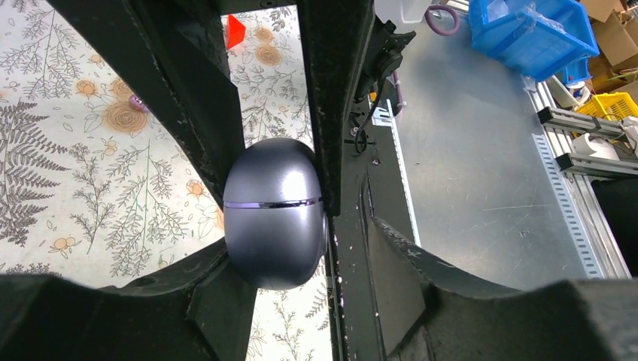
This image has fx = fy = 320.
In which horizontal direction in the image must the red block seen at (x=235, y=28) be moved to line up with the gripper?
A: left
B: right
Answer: B
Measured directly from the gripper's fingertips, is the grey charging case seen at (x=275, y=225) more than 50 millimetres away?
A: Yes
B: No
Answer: A
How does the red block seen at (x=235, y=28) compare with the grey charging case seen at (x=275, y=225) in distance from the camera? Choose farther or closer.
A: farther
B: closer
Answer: A
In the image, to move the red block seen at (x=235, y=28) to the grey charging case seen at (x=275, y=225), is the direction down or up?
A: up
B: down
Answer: B
